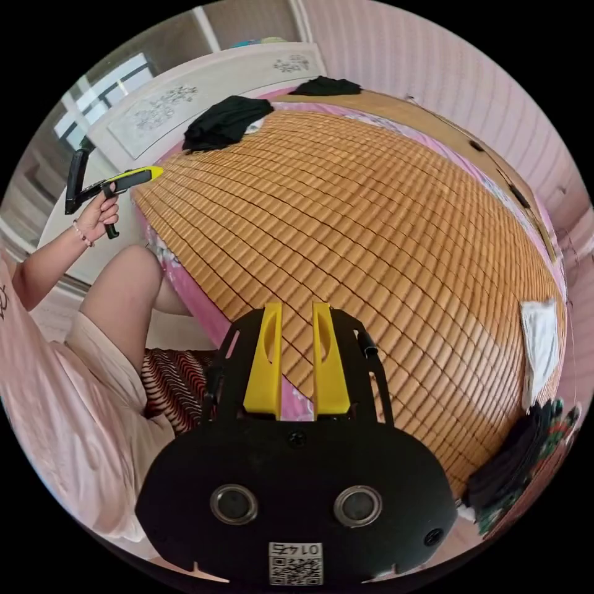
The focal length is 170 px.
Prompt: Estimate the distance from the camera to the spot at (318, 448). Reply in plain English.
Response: The distance from the camera to the spot at (318, 448) is 42 mm.

